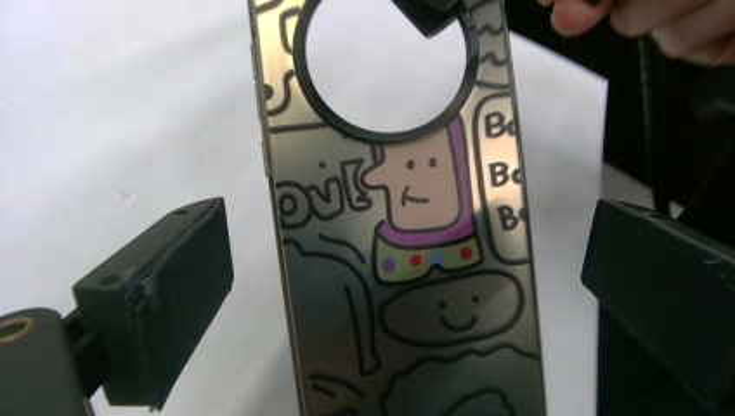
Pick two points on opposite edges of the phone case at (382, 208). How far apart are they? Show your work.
Actual span ≈ 6.9 cm
Opposite edges: (276, 220), (525, 194)
Span in the image = sqrt((525 - 276)^2 + (220 - 194)^2) = 250 px
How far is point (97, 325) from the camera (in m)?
0.071
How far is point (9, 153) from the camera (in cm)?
17.9
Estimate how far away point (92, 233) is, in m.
0.167
